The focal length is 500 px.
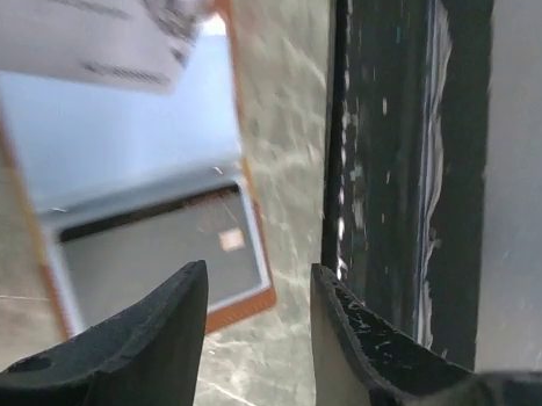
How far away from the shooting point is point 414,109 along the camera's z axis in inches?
11.92

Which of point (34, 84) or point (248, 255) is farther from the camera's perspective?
point (248, 255)

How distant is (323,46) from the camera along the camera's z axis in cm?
27.2

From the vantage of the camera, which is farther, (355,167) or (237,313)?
(355,167)

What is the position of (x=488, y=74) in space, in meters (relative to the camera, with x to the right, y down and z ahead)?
(0.143, -0.084, 0.328)

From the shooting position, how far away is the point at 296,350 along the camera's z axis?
0.910 feet

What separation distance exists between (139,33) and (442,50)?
233mm

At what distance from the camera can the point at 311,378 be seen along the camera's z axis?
28.3cm

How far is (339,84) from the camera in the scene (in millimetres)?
278

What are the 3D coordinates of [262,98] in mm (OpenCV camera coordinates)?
(-4, -53, 257)

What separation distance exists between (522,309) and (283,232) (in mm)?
213

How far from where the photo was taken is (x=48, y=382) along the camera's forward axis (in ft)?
0.207

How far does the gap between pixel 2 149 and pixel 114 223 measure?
5.3 cm

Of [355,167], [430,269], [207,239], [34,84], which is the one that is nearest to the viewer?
[34,84]

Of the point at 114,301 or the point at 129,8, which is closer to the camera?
the point at 129,8

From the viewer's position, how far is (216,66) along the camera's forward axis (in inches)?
8.68

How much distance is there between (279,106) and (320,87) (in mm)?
28

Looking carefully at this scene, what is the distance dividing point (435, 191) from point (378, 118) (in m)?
0.061

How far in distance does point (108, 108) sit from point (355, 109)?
0.139 metres

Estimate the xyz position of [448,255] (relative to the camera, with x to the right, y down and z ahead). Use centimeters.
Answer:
(11.5, 3.4, 32.0)

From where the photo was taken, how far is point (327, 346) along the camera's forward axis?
0.099m

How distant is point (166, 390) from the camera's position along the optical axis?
0.310 feet

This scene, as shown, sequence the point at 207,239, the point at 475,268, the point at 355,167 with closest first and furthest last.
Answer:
the point at 207,239, the point at 355,167, the point at 475,268
